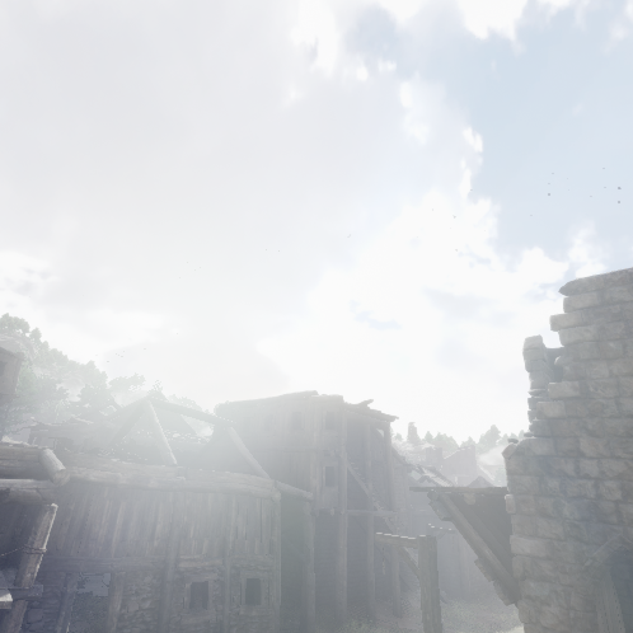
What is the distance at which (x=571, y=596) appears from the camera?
8.47 metres

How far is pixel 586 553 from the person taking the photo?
28.3 ft

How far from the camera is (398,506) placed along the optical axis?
2820cm

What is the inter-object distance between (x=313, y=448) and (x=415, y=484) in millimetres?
15643

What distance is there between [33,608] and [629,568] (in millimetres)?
16941

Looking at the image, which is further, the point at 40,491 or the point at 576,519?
the point at 40,491

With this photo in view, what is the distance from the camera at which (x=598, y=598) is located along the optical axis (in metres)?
8.66

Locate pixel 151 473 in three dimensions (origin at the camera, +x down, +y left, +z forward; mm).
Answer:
(5718, 5992, 14127)

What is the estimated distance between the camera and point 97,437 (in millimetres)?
28989

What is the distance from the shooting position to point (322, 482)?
20518mm

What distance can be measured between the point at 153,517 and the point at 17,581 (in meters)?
4.91

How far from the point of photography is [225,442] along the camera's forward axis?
21470 millimetres

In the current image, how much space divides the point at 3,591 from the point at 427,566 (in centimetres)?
954

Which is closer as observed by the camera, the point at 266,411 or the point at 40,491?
the point at 40,491

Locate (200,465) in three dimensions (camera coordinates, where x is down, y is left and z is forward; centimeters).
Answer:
(849, 664, 2227)

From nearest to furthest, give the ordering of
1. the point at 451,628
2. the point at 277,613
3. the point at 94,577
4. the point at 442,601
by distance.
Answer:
the point at 277,613 → the point at 94,577 → the point at 451,628 → the point at 442,601

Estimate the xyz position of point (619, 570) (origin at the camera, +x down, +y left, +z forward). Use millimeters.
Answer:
(7382, -8663, 12417)

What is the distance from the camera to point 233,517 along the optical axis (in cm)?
1580

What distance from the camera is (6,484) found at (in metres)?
9.37

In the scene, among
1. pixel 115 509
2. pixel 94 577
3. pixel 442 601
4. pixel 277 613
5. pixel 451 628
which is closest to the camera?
pixel 115 509

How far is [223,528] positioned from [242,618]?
3286 millimetres

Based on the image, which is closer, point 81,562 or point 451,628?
point 81,562

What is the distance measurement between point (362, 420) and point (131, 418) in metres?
12.7
